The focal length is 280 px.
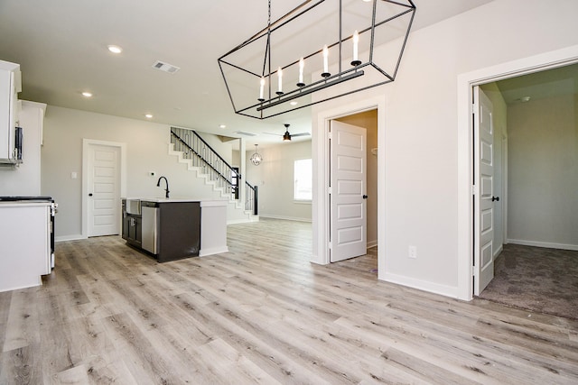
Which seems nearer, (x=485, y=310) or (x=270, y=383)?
(x=270, y=383)

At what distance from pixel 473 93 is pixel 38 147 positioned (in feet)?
19.1

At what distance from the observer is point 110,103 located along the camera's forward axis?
5.50 meters

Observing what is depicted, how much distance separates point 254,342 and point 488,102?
3413 millimetres

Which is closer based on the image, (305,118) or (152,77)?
(152,77)

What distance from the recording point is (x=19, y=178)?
4.26m

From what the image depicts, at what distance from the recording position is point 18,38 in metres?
3.15

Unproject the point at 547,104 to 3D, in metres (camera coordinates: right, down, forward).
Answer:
(4.78, -1.64, 5.23)

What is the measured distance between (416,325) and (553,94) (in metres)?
5.37

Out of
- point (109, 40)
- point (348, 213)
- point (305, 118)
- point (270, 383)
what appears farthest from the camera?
point (305, 118)

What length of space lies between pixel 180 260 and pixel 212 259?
472 mm

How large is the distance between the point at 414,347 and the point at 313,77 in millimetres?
3556

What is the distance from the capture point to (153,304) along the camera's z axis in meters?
2.59

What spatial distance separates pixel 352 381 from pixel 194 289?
6.45ft

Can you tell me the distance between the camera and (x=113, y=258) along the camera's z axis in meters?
4.38

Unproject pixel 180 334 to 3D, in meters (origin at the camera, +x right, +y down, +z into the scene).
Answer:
(-0.78, 1.02, 2.03)

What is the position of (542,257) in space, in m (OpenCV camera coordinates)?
(3.92, 1.00, 4.37)

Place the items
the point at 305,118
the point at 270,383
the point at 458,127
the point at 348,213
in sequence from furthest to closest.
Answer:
1. the point at 305,118
2. the point at 348,213
3. the point at 458,127
4. the point at 270,383

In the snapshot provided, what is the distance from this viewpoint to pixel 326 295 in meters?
2.80

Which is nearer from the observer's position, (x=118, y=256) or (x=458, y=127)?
(x=458, y=127)

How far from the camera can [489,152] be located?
323 cm

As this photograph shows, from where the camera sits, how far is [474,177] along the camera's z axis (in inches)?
107

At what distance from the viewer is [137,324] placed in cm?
219
